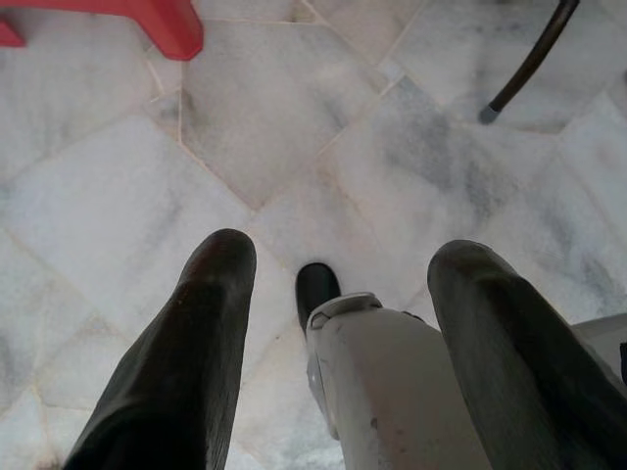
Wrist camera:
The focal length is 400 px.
Estimate, in the real 3D scene, the distance from the marble floor at 245,147 to the spot at 107,68. Measure in cm. Just the number. Answer: 26.1
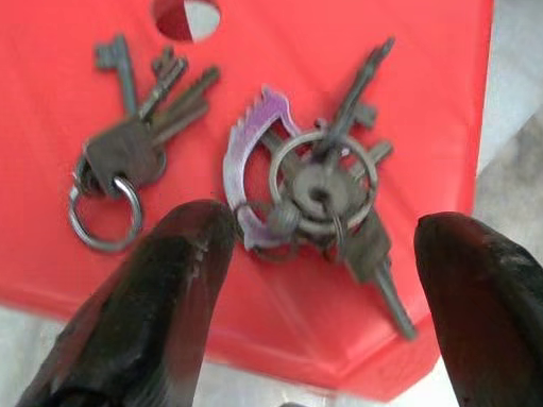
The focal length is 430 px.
Estimate, in the real 3D scene, the distance from the purple tag at 237,164 to the spot at 138,200. Measure in cm. Just the number. Answer: 3.6
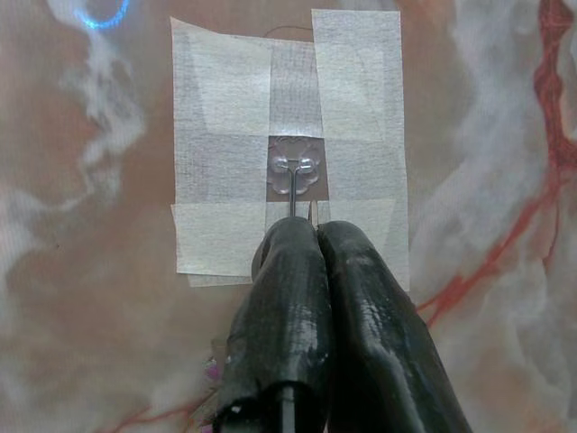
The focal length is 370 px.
Estimate, in the real 3D scene, the distance from the spot at 375,177 to the spot at 123,353. Measure in cm. Just the number. Answer: 12.9
